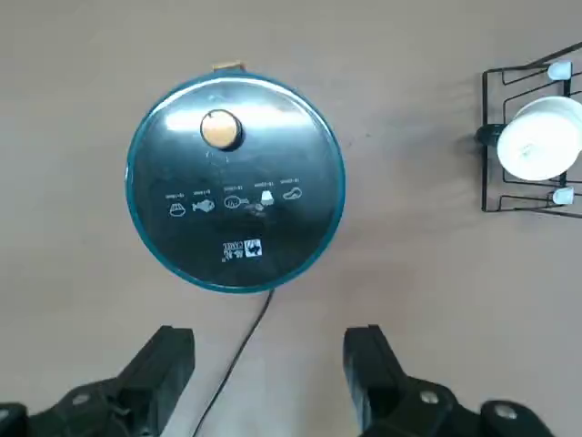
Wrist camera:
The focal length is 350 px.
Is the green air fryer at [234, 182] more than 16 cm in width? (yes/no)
Yes.
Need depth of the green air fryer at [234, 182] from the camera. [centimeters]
33.0 cm.
